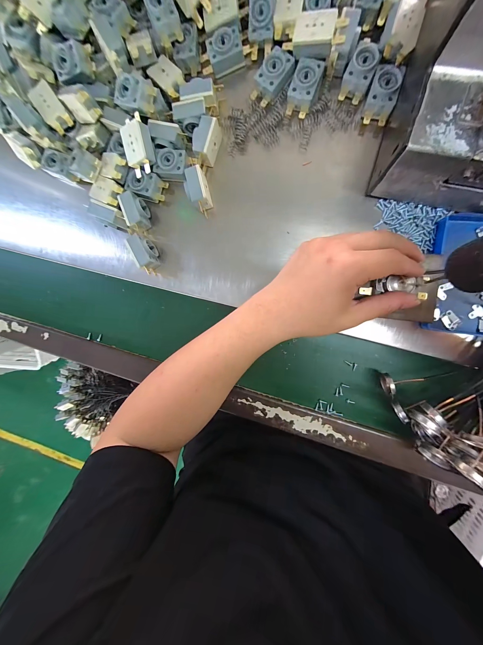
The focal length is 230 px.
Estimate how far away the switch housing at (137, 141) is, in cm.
25.5
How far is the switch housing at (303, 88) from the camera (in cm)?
23.8
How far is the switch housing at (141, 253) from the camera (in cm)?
27.7
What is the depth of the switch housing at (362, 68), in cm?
23.0
